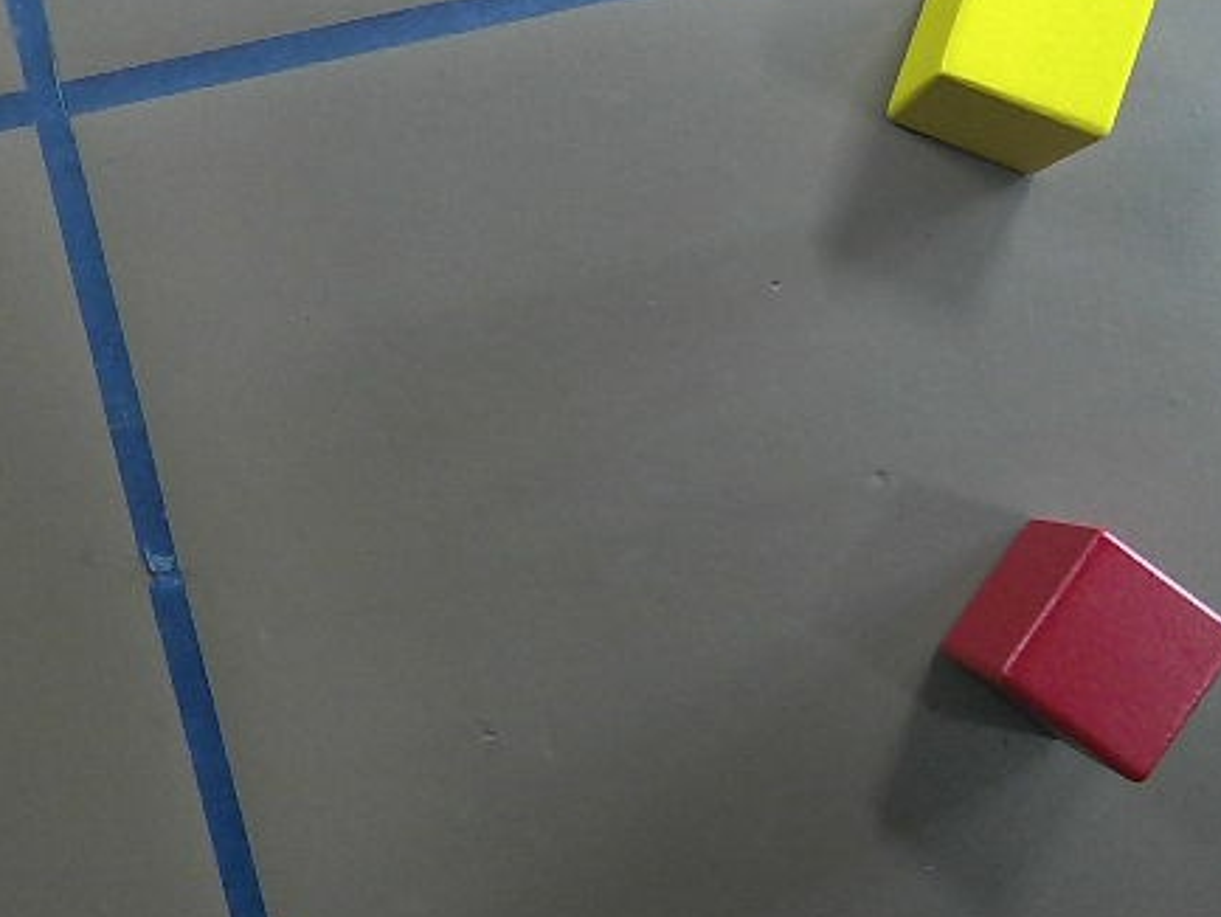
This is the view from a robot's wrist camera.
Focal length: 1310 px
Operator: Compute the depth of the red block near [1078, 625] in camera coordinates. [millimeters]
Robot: approx. 340 millimeters
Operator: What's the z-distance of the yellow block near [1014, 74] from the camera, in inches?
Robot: approx. 13.4 inches
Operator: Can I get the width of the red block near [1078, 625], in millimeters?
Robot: approx. 64 millimeters
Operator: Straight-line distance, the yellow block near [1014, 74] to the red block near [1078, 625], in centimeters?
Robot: approx. 14.4 centimeters
